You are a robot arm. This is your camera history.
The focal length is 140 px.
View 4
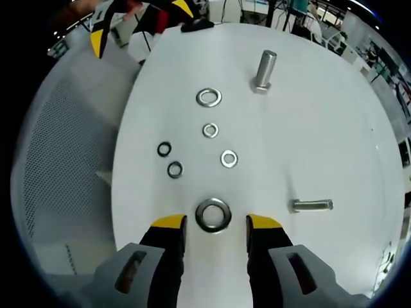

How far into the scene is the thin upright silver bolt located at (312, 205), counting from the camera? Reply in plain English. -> Depth: 9.2 cm.
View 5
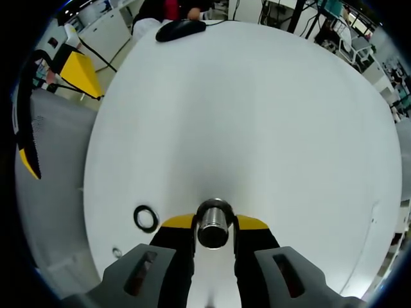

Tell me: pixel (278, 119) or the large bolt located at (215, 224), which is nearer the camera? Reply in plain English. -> Looks like the large bolt located at (215, 224).
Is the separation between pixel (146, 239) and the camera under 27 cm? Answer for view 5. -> yes
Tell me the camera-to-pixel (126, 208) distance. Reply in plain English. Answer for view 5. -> Roughly 13.7 cm from the viewpoint.
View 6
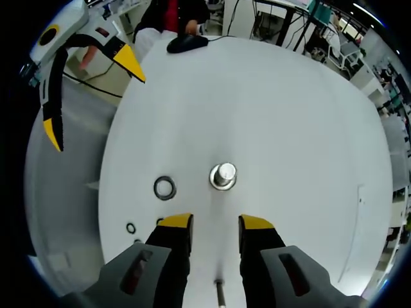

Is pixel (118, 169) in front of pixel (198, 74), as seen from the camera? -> yes
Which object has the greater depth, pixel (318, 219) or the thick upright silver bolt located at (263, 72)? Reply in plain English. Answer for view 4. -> It would be the thick upright silver bolt located at (263, 72).
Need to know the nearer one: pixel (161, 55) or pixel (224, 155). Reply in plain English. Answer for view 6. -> Pixel (224, 155) is nearer the lens.
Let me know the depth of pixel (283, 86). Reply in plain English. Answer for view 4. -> About 18.0 cm from the camera.
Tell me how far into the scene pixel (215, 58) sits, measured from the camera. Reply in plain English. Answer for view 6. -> 25.5 cm from the camera.
